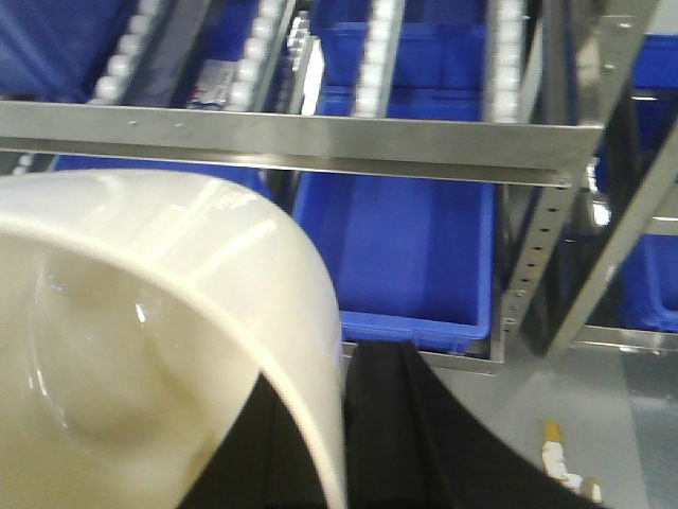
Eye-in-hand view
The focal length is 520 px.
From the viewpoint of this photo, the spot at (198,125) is 561 mm away.
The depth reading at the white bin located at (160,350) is 180 mm.
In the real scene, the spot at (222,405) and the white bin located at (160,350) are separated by 29 mm, point to point.
